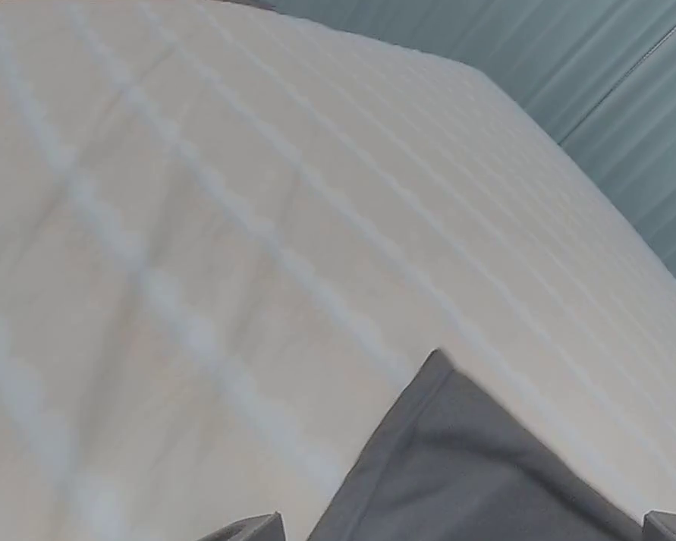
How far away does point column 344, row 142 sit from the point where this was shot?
About 373 millimeters.
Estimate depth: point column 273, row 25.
About 506 millimeters.
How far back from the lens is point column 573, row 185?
About 782 millimeters.
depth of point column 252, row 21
About 484 millimeters.
